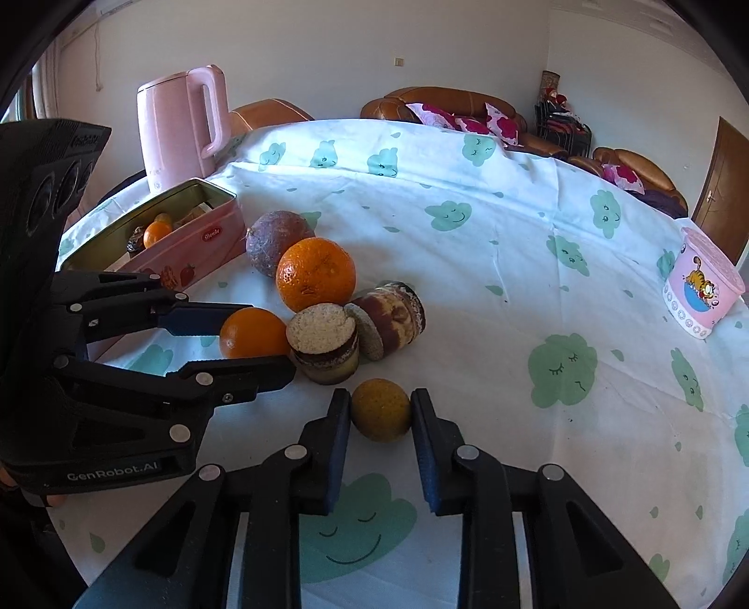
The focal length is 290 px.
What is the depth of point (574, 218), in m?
0.259
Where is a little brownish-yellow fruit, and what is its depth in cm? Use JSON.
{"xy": [380, 409], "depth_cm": 10.7}
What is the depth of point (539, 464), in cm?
11.0
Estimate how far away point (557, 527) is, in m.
0.044
